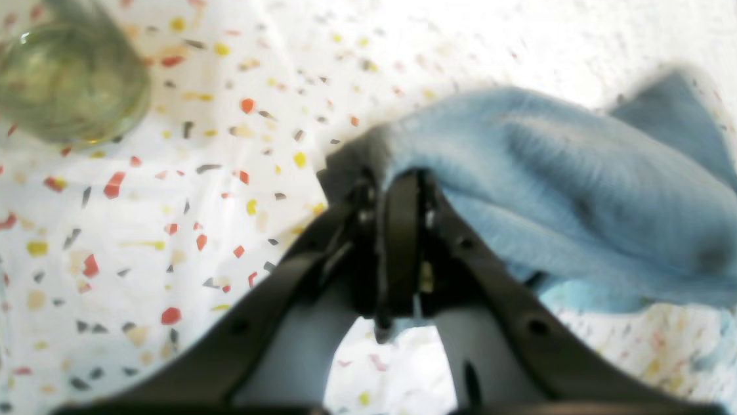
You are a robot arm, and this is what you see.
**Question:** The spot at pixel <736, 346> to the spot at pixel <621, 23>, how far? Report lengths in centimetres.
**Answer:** 41.2 cm

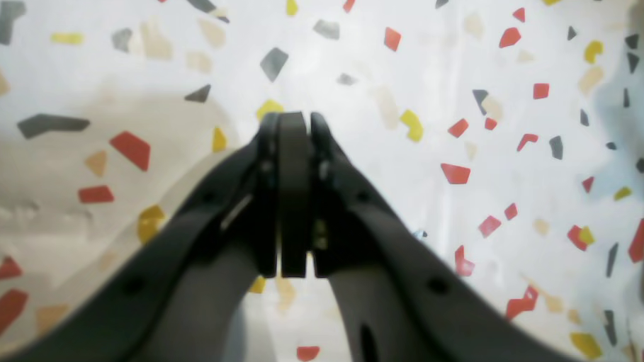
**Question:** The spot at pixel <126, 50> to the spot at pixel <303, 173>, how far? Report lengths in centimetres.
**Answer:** 8.0 cm

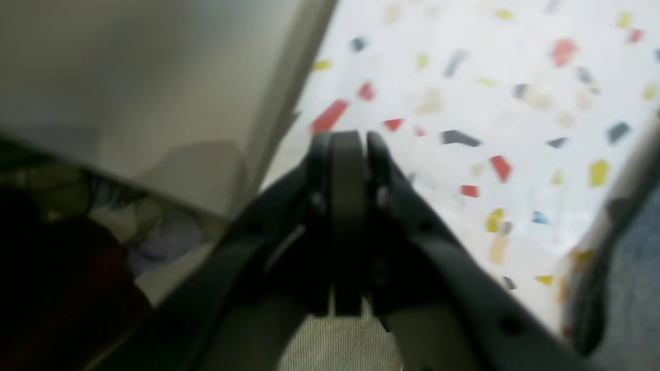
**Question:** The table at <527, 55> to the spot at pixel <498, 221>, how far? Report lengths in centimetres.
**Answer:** 8.0 cm

